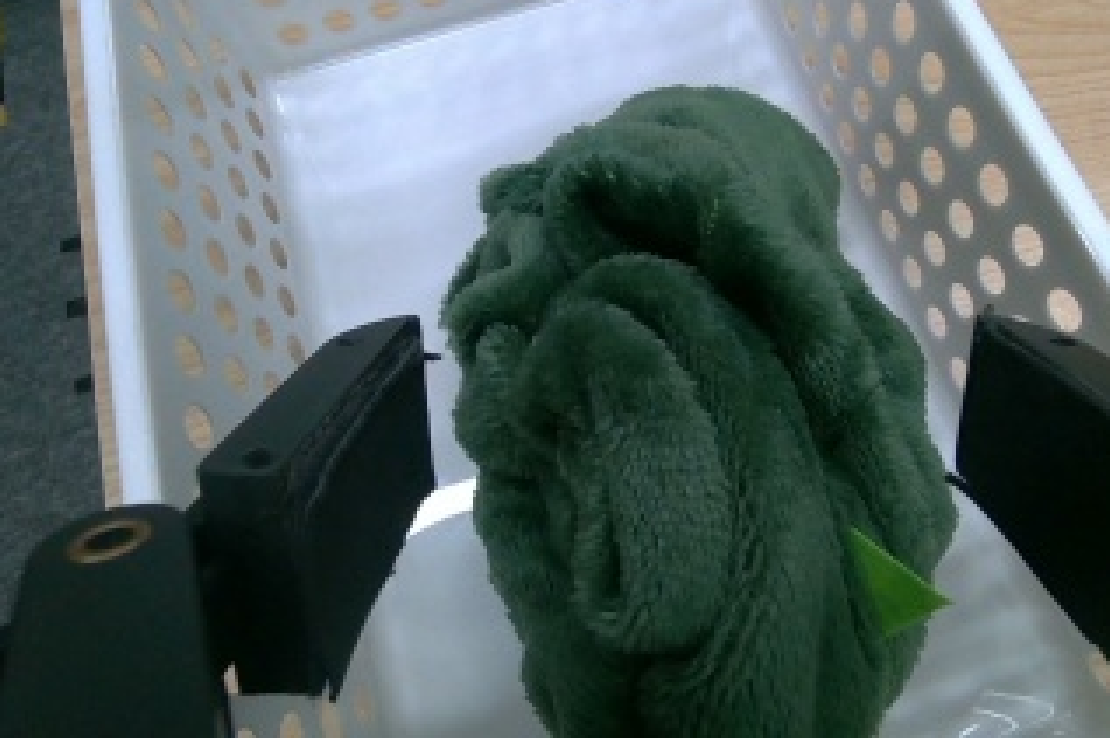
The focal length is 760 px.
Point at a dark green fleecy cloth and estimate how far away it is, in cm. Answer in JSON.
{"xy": [691, 403], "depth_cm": 10.5}
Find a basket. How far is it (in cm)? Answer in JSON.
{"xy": [344, 47], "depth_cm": 23.2}
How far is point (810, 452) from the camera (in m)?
0.11
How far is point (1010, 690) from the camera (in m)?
0.17
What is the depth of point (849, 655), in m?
0.11
